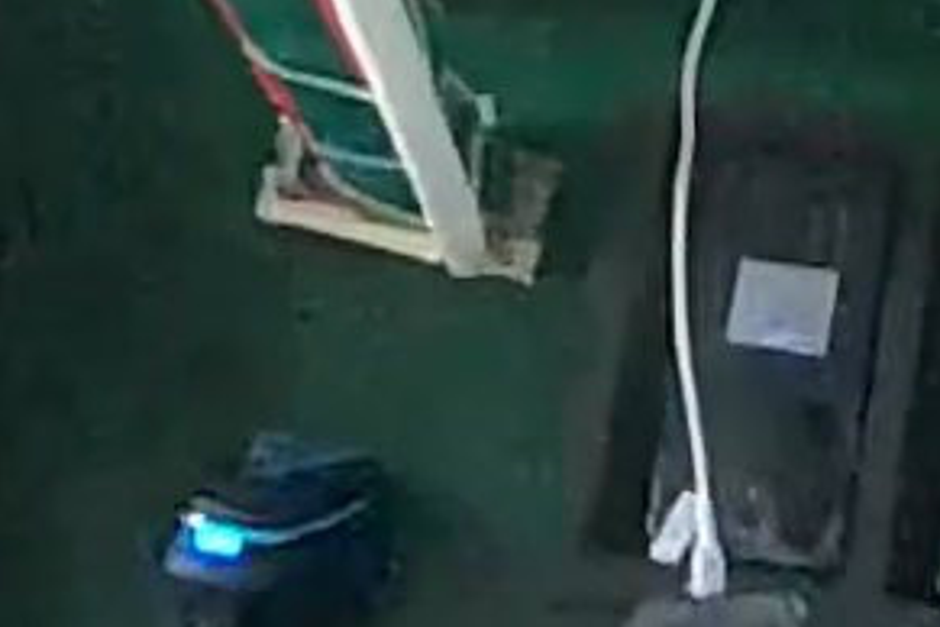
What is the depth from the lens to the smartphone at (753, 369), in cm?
79.7
